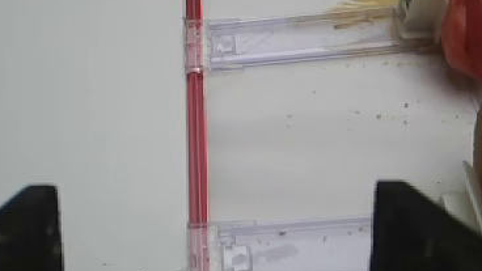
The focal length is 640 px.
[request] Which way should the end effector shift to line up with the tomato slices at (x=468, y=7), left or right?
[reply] Right
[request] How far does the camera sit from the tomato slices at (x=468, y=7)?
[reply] 34.4 centimeters
